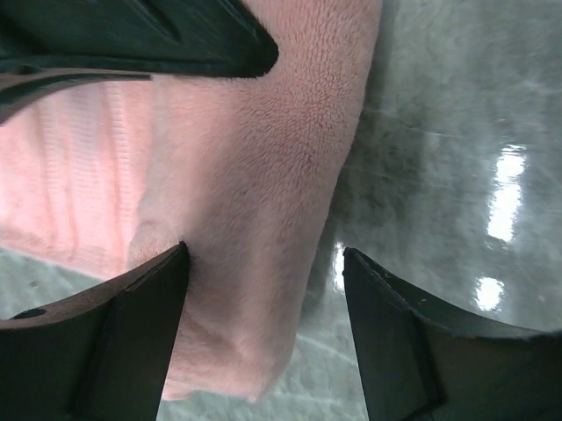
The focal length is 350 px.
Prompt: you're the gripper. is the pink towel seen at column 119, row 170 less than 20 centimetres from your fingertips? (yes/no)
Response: yes

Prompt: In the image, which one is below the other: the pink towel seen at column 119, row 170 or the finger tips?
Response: the finger tips

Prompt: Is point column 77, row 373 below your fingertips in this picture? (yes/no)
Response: yes

